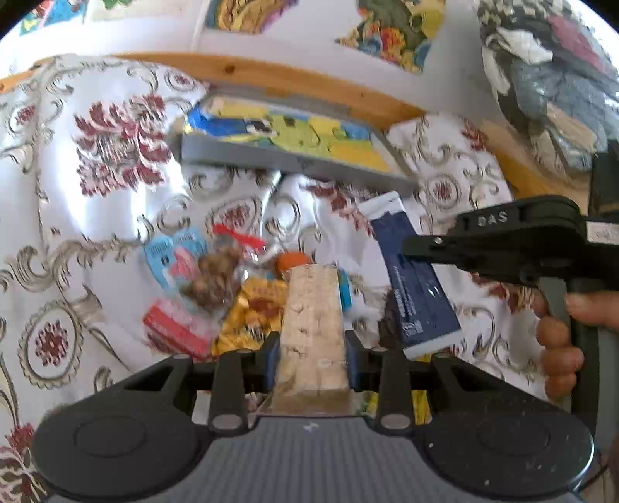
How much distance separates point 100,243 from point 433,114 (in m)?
0.648

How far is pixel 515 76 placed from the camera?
387 millimetres

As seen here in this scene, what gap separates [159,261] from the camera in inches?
10.33

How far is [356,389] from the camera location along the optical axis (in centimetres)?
9.7

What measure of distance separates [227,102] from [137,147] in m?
0.270

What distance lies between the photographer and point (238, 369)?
0.085m

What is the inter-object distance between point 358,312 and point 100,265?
27.1 cm

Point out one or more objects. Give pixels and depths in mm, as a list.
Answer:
- dark blue packet (416, 286): 214 mm
- light blue packet (170, 255): 268 mm
- yellow pack (252, 313): 262 mm
- wooden rail (294, 81): 504 mm
- red pack (174, 329): 219 mm
- pale beige wafer bar (313, 310): 143 mm

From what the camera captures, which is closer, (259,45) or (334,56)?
(259,45)

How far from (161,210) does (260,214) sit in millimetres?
125

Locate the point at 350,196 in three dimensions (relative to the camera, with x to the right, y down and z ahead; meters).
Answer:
(0.054, -0.100, 0.389)

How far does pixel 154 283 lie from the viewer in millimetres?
250

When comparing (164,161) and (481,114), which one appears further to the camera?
(481,114)

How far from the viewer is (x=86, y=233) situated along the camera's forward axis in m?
0.218

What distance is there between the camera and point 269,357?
104 mm

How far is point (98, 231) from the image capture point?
0.764ft

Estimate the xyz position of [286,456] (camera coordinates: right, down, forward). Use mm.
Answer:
(-5, 38, 49)

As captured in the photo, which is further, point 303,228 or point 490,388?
point 303,228
